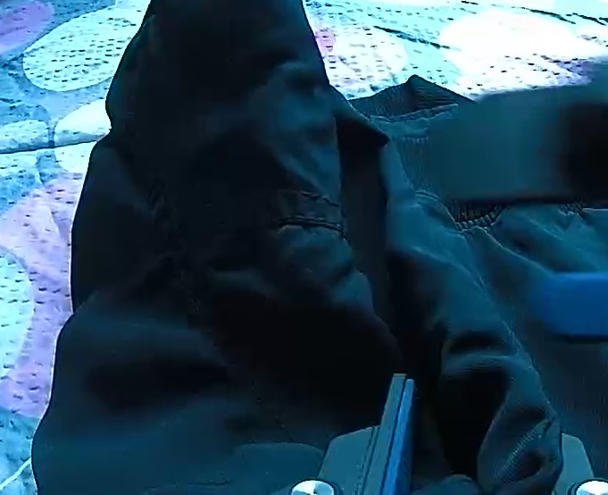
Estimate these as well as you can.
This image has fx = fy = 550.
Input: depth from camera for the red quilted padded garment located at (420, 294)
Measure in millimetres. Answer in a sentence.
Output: I don't see a red quilted padded garment.
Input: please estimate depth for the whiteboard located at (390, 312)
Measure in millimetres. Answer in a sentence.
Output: I'd need a view that shows the whiteboard, and this one doesn't.
